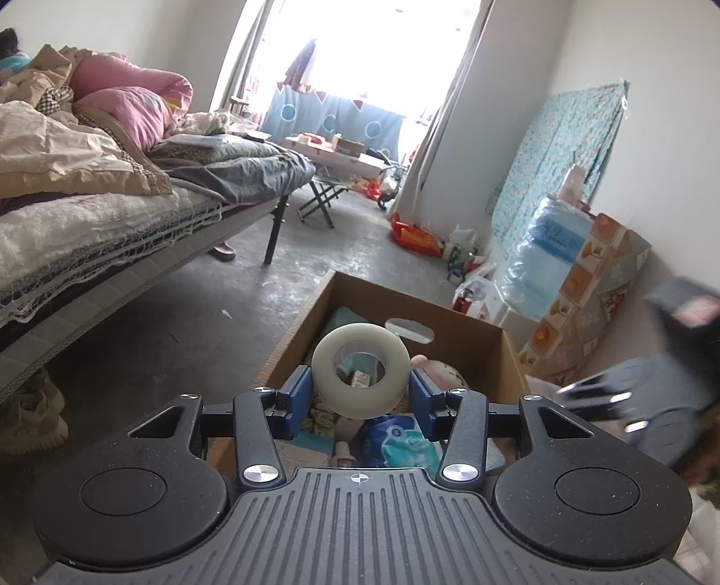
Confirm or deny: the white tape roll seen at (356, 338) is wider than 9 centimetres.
No.
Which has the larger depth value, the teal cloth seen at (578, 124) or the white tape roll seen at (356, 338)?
The teal cloth.
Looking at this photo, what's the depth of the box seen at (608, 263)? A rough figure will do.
70 centimetres.
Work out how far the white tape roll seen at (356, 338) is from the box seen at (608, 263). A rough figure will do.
85 centimetres.
